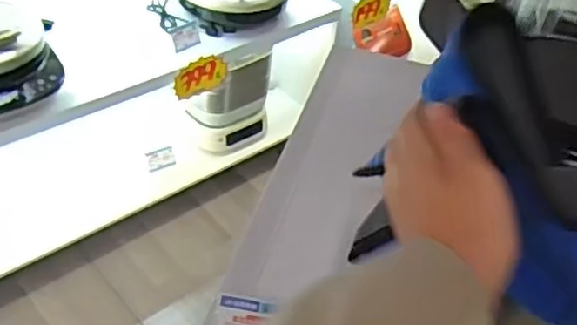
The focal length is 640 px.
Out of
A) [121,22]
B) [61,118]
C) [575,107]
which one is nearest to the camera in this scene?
[575,107]

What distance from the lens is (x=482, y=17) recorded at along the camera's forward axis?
13.50 inches

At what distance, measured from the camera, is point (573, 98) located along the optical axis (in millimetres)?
379

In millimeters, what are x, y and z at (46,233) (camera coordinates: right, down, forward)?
(-658, 192, 1717)

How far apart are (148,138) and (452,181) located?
1628 mm

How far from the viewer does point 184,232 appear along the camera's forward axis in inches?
75.07

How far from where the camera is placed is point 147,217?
1900 millimetres

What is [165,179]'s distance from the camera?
1909mm

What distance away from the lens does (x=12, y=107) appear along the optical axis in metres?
1.415

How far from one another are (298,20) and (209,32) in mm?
285

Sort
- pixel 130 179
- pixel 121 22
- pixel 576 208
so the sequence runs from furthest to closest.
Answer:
pixel 130 179 > pixel 121 22 > pixel 576 208

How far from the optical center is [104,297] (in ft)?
5.838

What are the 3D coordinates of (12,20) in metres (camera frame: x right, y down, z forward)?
(-0.610, -0.313, 1.396)

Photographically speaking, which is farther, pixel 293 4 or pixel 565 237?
pixel 293 4

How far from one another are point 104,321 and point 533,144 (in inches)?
64.06

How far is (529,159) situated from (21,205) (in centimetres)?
155.3

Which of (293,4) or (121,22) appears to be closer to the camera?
(121,22)

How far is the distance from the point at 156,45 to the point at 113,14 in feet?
0.526

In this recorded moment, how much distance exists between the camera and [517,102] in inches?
13.51

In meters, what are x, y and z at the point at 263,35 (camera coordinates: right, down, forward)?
(-0.072, -0.356, 1.797)

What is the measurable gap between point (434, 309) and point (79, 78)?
1.343m

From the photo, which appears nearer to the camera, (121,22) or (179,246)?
(121,22)

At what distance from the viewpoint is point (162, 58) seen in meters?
1.647
